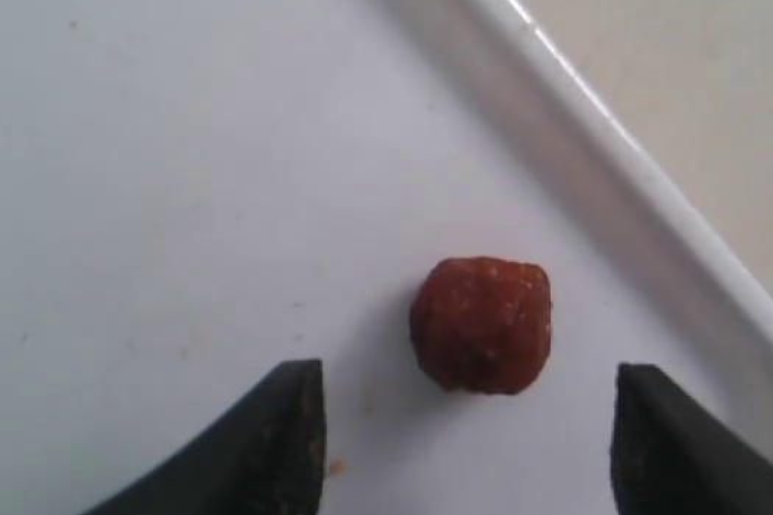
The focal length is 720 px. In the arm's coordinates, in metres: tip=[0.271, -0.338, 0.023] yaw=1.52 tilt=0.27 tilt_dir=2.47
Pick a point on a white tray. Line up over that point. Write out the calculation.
White tray: pixel (276, 106)
Going straight down, the gripper lands at: (468, 388)
Gap right in the picture ≈ -0.035 m
Gap up in the picture ≈ 0.050 m
Picture right, in the arm's axes = (cos(yaw), sin(yaw)) = (cos(1.52), sin(1.52)) = (0.051, 0.999)
Picture up, in the arm's axes = (-sin(yaw), cos(yaw)) = (-0.999, 0.051)
Move = gap right × picture right + gap up × picture up = -0.035 × (0.051, 0.999) + 0.050 × (-0.999, 0.051) = (-0.052, -0.032) m
New position = tip + move = (0.271, -0.338) + (-0.052, -0.032) = (0.219, -0.370) m
Distance to move = √((-0.052)² + (-0.032)²) = 0.061 m
Lined up before the move (within 0.02 m)? 0.061 ≥ 0.02, so no
